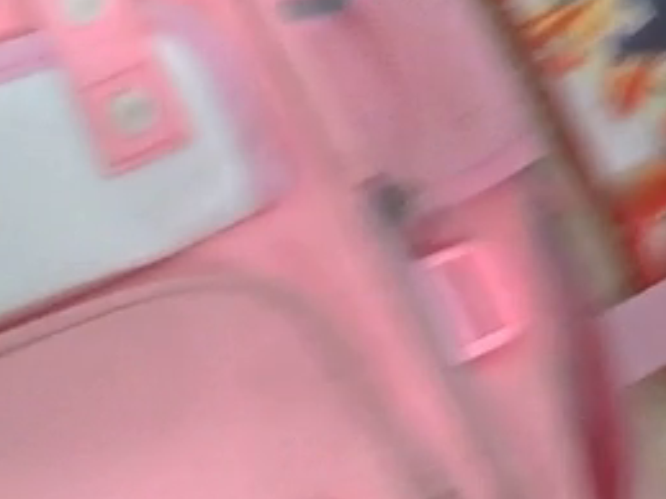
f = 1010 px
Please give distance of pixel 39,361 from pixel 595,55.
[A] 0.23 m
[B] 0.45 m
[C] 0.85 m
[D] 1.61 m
A
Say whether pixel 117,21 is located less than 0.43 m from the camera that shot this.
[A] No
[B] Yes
B
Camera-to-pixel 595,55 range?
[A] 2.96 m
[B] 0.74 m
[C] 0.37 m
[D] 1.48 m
C
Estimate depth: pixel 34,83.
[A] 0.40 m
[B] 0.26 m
B
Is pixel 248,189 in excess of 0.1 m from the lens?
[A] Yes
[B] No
A
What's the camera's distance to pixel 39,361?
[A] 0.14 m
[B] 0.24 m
B
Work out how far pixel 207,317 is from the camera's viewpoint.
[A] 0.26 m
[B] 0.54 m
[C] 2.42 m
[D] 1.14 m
A
